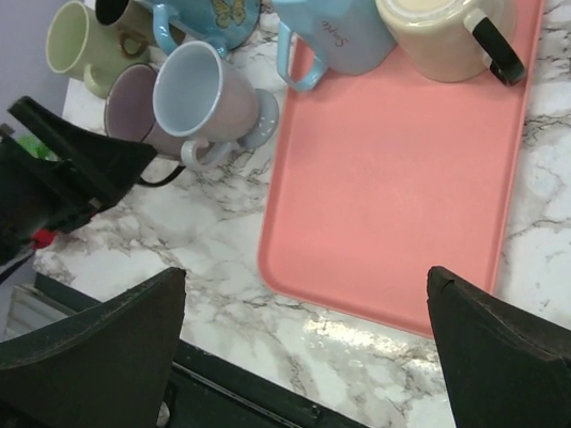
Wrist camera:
Reply with right or left: which side of the butterfly mug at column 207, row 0 is the pink tray at column 396, row 163 on in the image? -> right
From the butterfly mug, which vertical direction in the image leads to the pink tray at column 396, row 163? Say up or down. -> down
